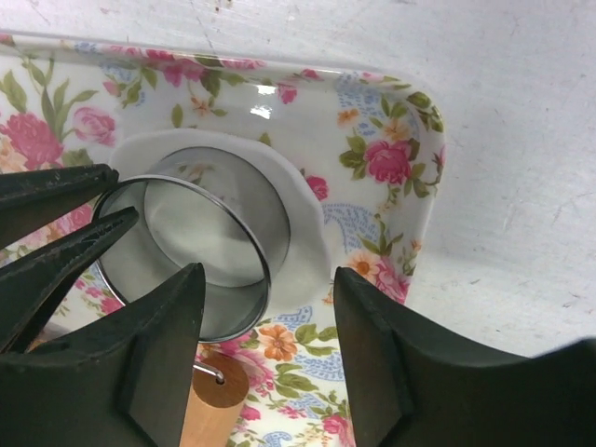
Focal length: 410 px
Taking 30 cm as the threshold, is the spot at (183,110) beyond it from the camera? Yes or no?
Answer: no
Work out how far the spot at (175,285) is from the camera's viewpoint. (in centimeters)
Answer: 11.6 cm
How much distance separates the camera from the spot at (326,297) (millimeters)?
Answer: 183 mm
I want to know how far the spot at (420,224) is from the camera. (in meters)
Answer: 0.143 m
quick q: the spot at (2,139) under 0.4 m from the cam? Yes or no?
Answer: yes
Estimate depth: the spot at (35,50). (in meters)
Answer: 0.146 m
